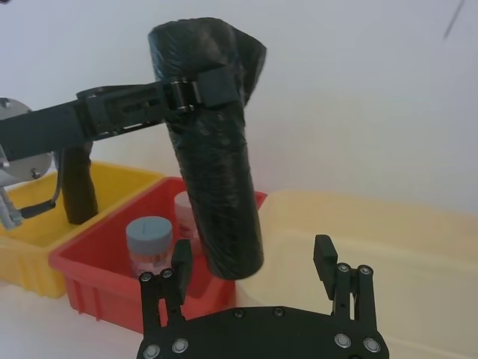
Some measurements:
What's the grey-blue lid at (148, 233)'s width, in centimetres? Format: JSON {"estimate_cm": 4.6}
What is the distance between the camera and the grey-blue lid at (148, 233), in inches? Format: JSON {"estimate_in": 12.0}
